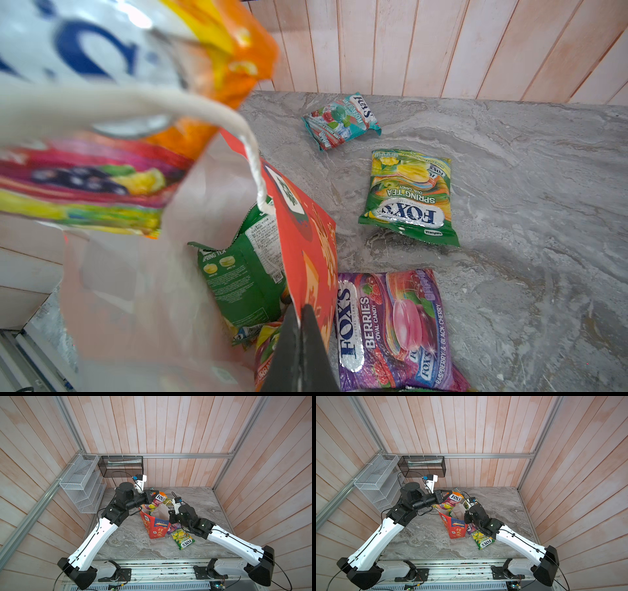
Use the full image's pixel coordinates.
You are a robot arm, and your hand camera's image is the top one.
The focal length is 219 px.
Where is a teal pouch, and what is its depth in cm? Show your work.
Location: (341, 120)
Endpoints: (309, 134), (371, 112)
Apparent span = √((371 - 309)² + (134 - 112)²) = 66 px
Physical span ≈ 13.8 cm
Distance from the camera = focal length · physical span / apparent span = 219 · 13.8 / 66 = 45.8 cm
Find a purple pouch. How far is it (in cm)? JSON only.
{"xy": [391, 326], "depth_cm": 25.4}
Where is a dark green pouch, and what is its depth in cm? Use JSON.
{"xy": [244, 271], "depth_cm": 24.6}
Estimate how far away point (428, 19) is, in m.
0.39
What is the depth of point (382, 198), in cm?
36.2
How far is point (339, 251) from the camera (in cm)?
36.2
